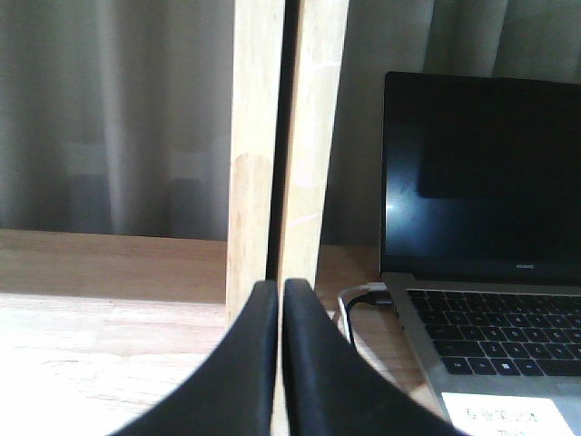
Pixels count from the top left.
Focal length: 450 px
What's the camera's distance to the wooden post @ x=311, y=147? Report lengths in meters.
0.189
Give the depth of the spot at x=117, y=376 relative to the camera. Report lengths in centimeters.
33.4
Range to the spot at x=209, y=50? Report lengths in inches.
21.2
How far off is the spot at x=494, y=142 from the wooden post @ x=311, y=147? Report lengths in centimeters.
33.9
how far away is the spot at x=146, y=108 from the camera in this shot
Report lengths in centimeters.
55.2
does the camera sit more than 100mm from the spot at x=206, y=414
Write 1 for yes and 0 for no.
0
